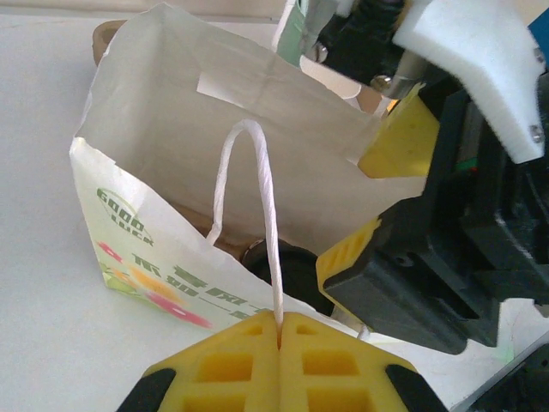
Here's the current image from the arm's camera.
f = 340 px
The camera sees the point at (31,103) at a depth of 41.9 centimeters.
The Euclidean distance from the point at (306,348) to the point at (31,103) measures 49.4 centimeters.
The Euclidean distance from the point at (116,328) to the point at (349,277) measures 31.1 centimeters.
